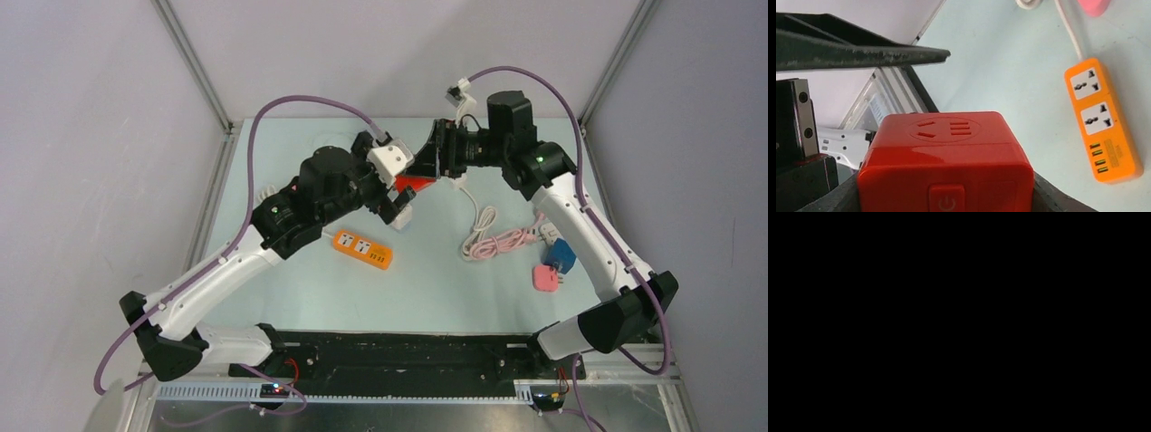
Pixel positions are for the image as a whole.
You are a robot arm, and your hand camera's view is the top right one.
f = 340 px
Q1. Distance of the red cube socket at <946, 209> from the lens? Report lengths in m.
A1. approx. 0.109 m

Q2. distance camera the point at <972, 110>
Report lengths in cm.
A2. approx. 62.0 cm

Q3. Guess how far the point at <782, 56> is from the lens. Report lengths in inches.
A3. approx. 4.9 in

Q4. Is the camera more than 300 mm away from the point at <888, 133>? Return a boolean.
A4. false

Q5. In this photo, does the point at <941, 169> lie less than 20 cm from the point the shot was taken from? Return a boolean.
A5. true

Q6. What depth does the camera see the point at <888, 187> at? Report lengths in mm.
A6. approx. 108 mm

